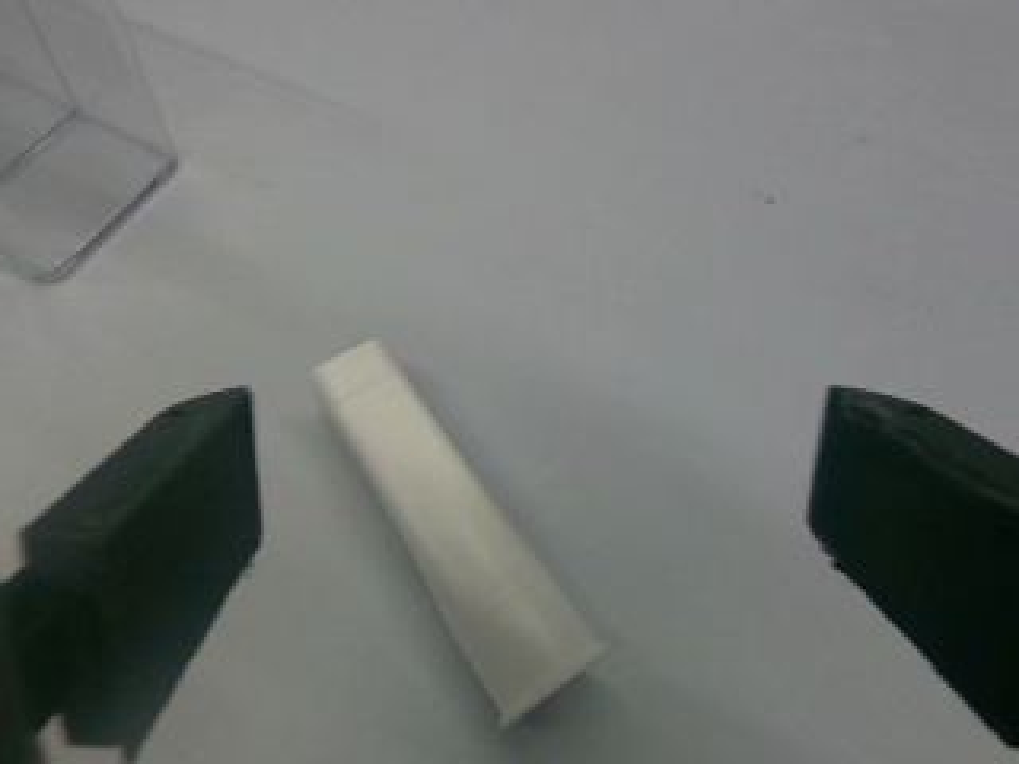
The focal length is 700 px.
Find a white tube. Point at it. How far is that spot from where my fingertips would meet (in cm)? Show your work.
Where the fingertips would meet: pixel (524, 421), depth ~ 11.2 cm
White tube: pixel (450, 533), depth ~ 14.7 cm
Forward = object depth - fingertip depth = 14.7 - 11.2 = 3.5 cm
Right of the fingertips ~ -1.3 cm
Down from the fingertips ~ 2.6 cm
Straight-line distance = sqrt(forward**2 + right**2 + down**2) = sqrt(3.5**2 + (-1.3)**2 + 2.6**2) = 4.5 cm
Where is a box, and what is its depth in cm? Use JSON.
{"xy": [4, 144], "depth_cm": 21.9}
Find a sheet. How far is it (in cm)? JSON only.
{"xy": [689, 205], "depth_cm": 22.4}
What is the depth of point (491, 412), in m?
0.18
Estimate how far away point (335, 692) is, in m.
0.15
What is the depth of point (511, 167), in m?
0.23
